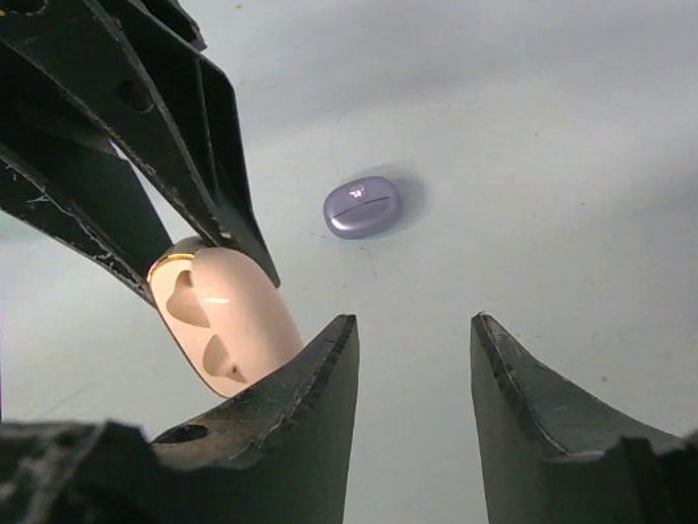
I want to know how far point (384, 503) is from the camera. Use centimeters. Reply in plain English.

Point (384, 503) is at a depth of 40.4 centimeters.

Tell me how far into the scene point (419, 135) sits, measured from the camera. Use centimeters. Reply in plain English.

Point (419, 135) has a depth from the camera of 50.2 centimeters.

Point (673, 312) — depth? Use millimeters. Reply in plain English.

Point (673, 312) appears at a camera distance of 415 millimeters.

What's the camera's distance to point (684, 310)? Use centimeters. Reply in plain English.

From the viewpoint of this photo, point (684, 310) is 41.4 centimeters away.

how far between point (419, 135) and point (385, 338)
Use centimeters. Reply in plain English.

The Euclidean distance from point (419, 135) to point (385, 338) measures 18.4 centimeters.

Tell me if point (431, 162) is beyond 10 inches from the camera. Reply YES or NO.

YES.

